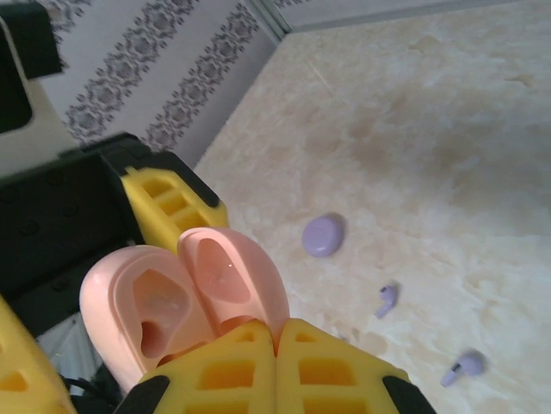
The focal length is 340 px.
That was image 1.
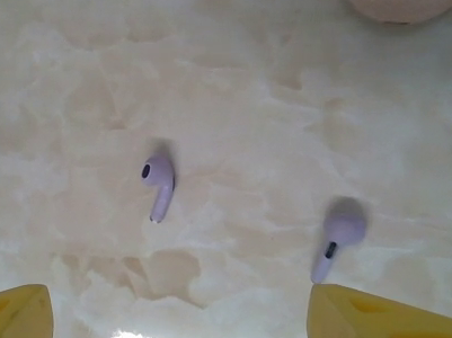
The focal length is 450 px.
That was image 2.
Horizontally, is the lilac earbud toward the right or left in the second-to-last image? Right.
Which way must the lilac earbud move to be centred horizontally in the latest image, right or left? Right.
